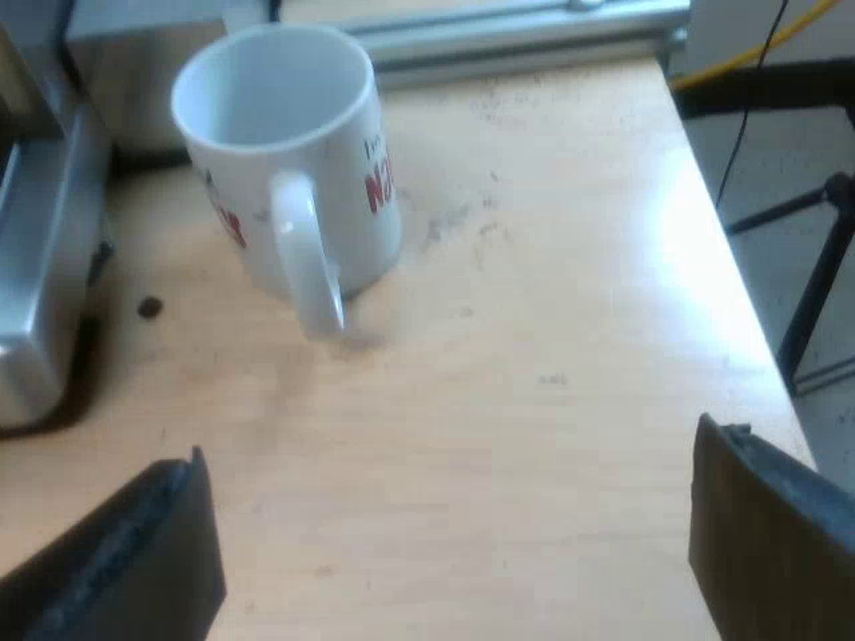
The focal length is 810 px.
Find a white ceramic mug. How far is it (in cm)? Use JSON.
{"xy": [289, 160], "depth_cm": 30.7}
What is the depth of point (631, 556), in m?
0.294
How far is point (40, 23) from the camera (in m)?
0.379
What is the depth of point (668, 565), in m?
0.290
